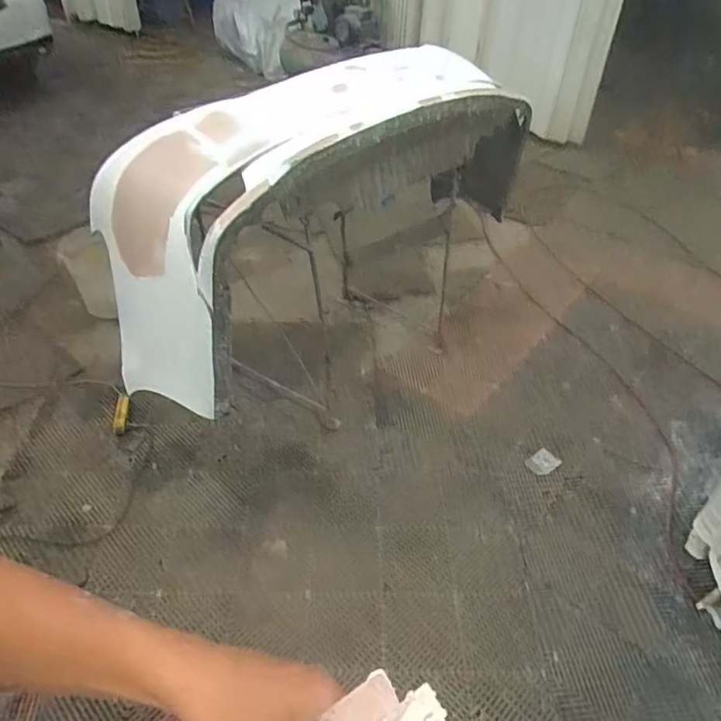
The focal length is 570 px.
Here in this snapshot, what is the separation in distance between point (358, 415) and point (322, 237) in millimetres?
1157

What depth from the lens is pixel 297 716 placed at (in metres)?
0.36

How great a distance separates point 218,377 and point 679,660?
1.38 m

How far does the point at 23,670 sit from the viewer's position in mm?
363

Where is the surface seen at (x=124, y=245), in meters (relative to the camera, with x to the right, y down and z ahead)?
(-0.577, -0.282, 1.389)

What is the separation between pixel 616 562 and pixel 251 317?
1503 millimetres

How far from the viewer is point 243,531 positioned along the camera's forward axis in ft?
5.58

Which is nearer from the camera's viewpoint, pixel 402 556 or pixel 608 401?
pixel 402 556

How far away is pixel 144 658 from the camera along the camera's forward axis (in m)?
0.37

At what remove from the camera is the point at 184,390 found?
55.87 inches

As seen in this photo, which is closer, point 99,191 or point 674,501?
point 99,191

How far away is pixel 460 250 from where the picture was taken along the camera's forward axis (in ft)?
9.39

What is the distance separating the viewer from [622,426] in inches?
79.09

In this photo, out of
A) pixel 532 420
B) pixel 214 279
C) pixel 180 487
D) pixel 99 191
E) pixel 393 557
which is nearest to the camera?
pixel 214 279

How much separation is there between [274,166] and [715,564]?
1.37m

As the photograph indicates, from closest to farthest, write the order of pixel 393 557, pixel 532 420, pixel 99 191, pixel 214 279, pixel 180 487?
1. pixel 214 279
2. pixel 99 191
3. pixel 393 557
4. pixel 180 487
5. pixel 532 420

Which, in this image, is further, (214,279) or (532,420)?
(532,420)

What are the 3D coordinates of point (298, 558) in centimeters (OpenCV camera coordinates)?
(-17.7, 56.8, 163.0)

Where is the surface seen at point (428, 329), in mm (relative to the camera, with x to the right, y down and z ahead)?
(294, -136, 2458)

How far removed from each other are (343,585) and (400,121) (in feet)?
4.15

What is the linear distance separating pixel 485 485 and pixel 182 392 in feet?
3.29

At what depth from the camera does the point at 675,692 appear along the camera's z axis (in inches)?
55.73

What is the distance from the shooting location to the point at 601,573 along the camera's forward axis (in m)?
1.61
